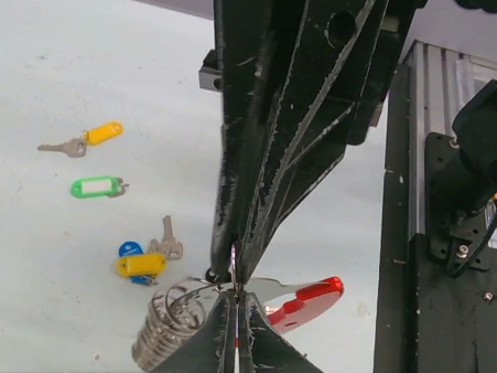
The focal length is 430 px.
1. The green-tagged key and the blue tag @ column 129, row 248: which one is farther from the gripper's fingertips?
The green-tagged key.
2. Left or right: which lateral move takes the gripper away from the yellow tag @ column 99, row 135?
Right.
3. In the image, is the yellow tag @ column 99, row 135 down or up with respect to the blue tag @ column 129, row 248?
Up.
